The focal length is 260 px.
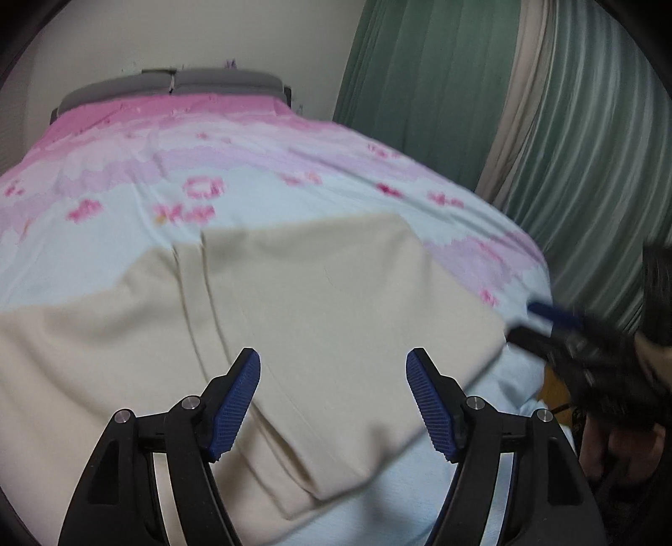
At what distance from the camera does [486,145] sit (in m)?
1.216

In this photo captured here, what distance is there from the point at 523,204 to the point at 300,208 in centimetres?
147.4

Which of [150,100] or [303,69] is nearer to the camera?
[150,100]

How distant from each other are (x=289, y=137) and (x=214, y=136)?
0.213 meters

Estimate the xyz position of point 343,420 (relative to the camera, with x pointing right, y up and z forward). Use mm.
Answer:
(6, -95, 163)

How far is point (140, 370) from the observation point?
0.468 feet

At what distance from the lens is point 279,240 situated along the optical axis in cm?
28.0

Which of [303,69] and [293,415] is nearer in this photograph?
[293,415]

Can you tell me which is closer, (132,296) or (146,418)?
(146,418)

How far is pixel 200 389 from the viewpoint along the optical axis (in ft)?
0.501

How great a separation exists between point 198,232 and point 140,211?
0.105 meters

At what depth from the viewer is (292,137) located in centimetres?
64.0

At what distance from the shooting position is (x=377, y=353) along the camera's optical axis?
0.713 feet

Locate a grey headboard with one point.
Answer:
(177, 82)

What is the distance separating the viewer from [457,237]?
45.6 cm

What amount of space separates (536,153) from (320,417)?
168.6 centimetres

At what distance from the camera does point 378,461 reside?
0.471 ft

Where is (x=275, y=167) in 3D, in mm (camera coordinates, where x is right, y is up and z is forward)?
(-110, 216, 433)
